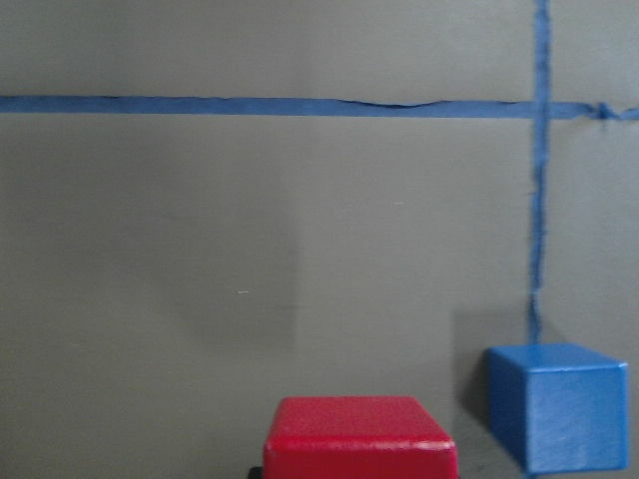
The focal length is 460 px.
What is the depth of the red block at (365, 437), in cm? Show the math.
True size: about 5.2 cm
Edge pixels: (267, 437), (451, 437)
Apparent size = 451 - 267 = 184 px
Depth = focal length * true size / apparent size = 460 * 5.2 / 184 = 13.0 cm
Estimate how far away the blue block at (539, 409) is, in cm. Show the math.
True size: about 6.7 cm
Edge pixels: (489, 411), (627, 407)
Apparent size = sqrt((627 - 489)^2 + (411 - 407)^2) = 138 px
Depth = focal length * true size / apparent size = 460 * 6.7 / 138 = 22.3 cm
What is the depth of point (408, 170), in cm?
26.3
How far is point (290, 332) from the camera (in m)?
0.262
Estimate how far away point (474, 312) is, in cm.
26.4
